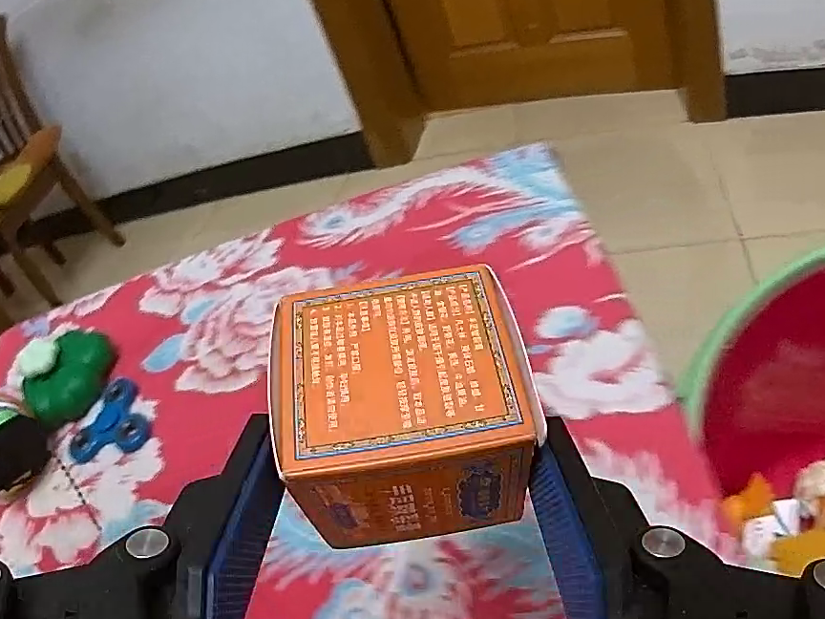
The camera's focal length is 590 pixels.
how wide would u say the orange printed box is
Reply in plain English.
A grasp on the orange printed box requires a jaw opening of about 5 centimeters.
